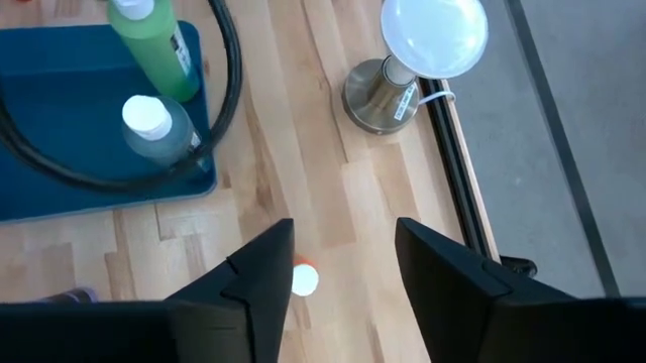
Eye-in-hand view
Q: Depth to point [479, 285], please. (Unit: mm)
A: 63mm.
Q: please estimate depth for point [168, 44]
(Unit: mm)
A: 284mm.
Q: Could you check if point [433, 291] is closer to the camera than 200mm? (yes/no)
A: Yes.
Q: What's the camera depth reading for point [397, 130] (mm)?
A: 421mm.
